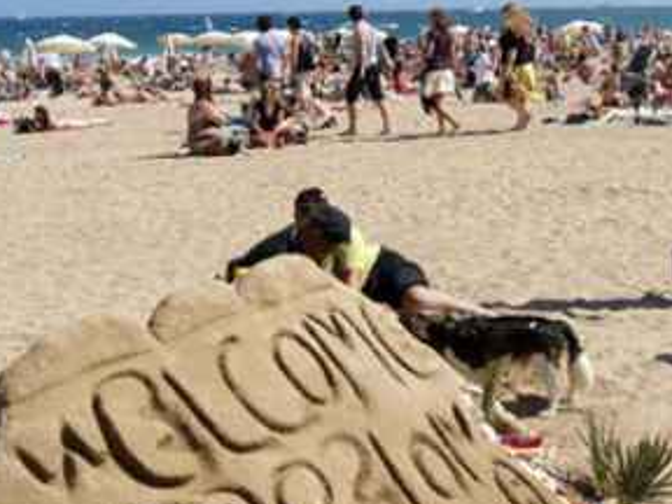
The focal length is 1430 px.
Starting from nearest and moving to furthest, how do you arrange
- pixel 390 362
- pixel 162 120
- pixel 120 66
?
pixel 390 362, pixel 162 120, pixel 120 66

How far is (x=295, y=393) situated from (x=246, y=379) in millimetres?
159

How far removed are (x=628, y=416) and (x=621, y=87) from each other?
1700cm

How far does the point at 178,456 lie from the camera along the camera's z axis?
3.57m

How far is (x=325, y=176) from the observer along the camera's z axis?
547 inches

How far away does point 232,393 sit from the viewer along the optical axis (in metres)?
3.77

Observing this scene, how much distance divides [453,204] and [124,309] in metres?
4.20

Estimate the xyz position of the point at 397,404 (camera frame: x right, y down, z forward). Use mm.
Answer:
(179, 443, 4126)

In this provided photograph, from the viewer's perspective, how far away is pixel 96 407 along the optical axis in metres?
3.50

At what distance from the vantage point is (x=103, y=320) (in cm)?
363

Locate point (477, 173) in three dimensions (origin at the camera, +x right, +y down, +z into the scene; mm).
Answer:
(1358, -752, 13654)

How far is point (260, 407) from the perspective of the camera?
3.79m

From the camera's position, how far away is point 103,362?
359 cm

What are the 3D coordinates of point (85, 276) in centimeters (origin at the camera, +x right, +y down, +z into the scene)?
(-162, 16, 933)

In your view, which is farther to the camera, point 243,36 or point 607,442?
point 243,36

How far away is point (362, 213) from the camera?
1155 cm

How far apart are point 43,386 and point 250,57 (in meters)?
15.0

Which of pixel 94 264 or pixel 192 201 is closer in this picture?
pixel 94 264

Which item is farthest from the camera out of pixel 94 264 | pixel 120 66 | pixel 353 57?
pixel 120 66

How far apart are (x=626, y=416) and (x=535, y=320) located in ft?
1.76

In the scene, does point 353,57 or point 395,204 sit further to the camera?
point 353,57

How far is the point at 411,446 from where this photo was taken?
13.3ft

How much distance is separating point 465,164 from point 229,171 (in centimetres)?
241
